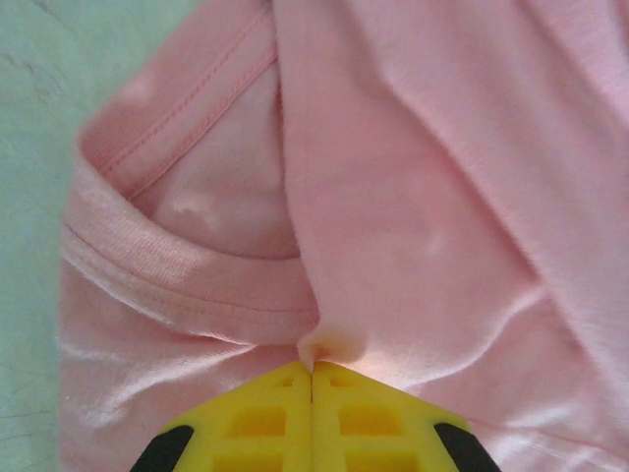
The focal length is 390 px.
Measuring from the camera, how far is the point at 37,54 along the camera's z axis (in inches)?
3.70

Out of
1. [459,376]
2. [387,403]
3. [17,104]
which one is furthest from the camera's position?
[459,376]

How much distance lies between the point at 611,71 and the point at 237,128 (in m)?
0.106

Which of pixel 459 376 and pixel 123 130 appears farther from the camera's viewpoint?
pixel 459 376

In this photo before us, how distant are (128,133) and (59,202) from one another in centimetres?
2.6

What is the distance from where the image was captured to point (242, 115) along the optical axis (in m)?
0.102

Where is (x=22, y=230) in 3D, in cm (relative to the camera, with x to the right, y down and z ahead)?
(-7.5, -0.2, 10.0)

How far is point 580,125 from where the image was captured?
111 millimetres

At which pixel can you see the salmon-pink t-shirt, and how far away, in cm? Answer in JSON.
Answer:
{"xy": [432, 197], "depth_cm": 11.2}

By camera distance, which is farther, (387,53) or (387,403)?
(387,53)

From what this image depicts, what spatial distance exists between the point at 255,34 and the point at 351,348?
0.086m

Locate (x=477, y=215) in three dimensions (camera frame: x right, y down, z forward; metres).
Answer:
(0.050, -0.006, 0.114)

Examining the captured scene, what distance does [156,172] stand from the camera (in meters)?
0.102

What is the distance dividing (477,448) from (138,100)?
0.342 feet

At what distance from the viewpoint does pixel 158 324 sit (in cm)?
10.3

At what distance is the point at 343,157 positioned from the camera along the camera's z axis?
108mm

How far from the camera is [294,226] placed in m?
0.106

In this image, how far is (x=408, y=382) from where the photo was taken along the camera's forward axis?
0.367 ft
